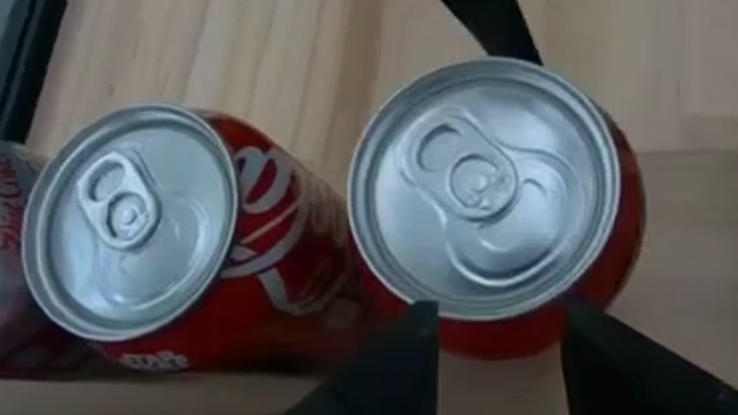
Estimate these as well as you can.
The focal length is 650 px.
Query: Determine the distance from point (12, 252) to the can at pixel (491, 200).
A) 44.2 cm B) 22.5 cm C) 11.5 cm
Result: C
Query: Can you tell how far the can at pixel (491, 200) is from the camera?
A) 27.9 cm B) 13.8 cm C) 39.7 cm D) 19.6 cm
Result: B
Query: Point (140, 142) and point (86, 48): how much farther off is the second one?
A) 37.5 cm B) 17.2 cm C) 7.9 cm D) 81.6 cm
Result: A
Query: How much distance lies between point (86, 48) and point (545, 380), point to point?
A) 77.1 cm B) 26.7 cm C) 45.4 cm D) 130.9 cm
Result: C
